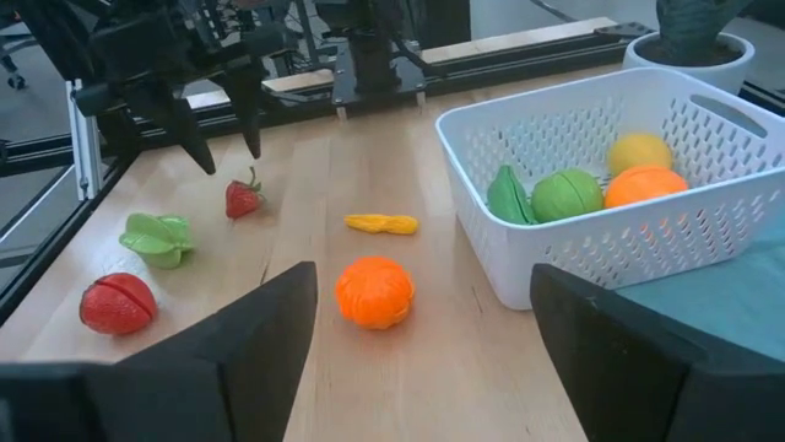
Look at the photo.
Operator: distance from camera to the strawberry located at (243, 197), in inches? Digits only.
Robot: 15.4
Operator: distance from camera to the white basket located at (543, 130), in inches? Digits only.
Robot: 13.3
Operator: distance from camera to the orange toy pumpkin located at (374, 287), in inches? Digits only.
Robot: 10.2
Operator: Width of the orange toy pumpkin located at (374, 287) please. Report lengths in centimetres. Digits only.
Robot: 5.1
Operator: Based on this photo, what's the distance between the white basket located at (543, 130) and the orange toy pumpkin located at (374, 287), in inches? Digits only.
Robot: 7.8
